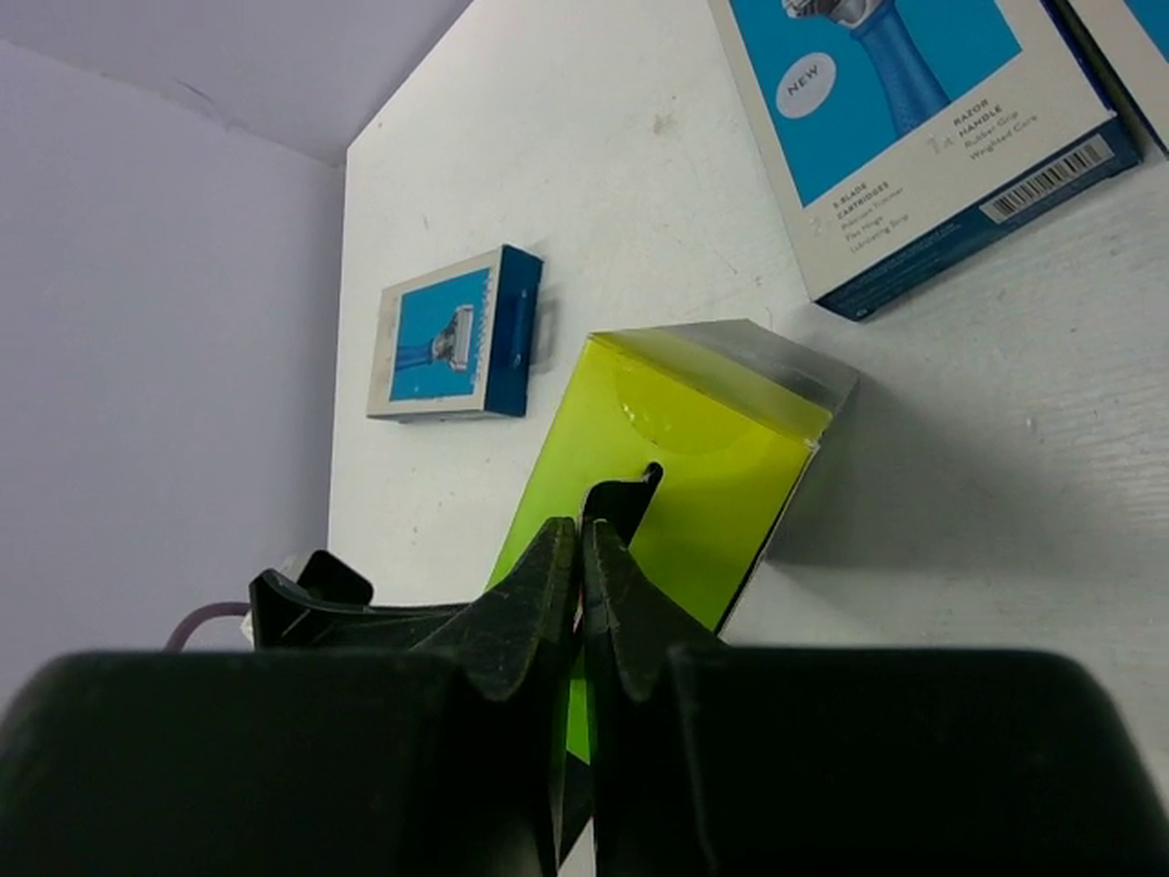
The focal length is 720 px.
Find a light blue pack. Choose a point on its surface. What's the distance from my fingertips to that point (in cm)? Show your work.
Where the fingertips would meet: pixel (566, 526), depth: about 14.9 cm
Light blue pack: pixel (919, 126), depth: about 26.5 cm
Forward = object depth - fingertip depth = 26.5 - 14.9 = 11.6 cm
Right of the fingertips: about 12.9 cm
Down from the fingertips: about -13.4 cm
Total distance = sqrt(forward^2 + right^2 + down^2) = sqrt(11.6^2 + 12.9^2 + (-13.4)^2) = 21.9 cm
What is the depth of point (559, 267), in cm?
48.7
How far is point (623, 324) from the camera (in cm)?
43.0
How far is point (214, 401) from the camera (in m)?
0.73
